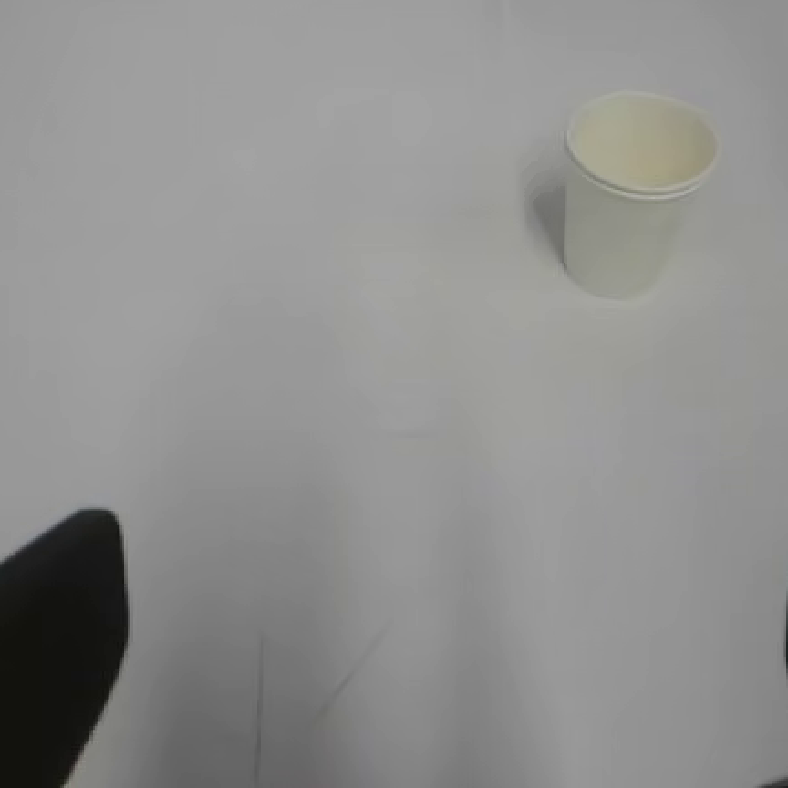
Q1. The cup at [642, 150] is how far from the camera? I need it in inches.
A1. Approx. 18.2 in

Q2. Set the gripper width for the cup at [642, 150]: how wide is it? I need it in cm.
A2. Approx. 5.8 cm

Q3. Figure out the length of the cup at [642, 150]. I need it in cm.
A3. Approx. 10.2 cm

